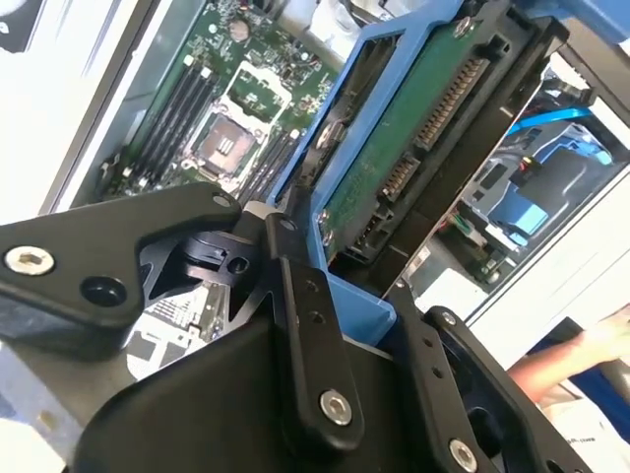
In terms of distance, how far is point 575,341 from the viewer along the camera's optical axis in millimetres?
893

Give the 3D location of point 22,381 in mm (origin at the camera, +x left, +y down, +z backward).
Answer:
(47, 24, -62)

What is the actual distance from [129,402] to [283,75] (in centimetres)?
43.3

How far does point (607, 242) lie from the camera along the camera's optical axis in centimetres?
62.4

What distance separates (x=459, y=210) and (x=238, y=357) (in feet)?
1.460

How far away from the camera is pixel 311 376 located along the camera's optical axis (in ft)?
0.226

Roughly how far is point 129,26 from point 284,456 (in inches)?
12.91

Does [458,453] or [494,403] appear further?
[494,403]

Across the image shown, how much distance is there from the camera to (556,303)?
2.201 feet

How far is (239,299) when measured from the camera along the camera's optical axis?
0.370 feet

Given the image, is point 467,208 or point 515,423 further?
point 467,208

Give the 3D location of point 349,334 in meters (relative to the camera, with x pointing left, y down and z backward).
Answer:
(-0.011, 0.029, -0.114)

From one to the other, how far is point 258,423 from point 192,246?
0.053 meters

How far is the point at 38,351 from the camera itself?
63mm

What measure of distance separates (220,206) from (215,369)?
4.9 centimetres

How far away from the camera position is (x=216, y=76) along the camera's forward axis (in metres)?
0.442

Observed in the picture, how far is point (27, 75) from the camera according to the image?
17.87 inches

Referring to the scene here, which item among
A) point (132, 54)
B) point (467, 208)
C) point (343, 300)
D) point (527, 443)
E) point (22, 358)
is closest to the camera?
point (22, 358)

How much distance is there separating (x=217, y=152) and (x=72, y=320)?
43.8 centimetres

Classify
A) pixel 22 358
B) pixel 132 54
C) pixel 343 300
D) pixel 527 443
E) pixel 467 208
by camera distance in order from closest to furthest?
pixel 22 358 → pixel 527 443 → pixel 343 300 → pixel 132 54 → pixel 467 208

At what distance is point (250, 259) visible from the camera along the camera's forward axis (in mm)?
111

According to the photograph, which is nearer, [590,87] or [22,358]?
[22,358]

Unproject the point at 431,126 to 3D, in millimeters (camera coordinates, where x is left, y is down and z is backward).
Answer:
(-34, -31, -111)
